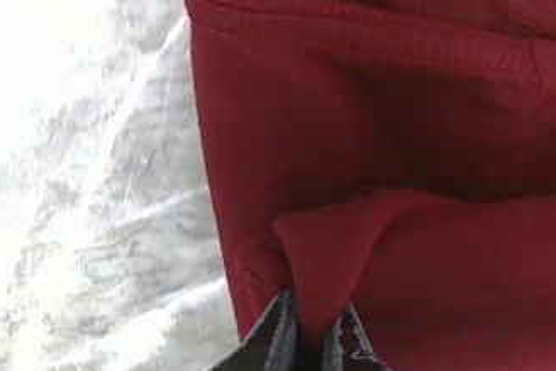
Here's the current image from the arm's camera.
Straight-line range from the fingertips to the maroon cloth located at x=516, y=248: 5 cm.
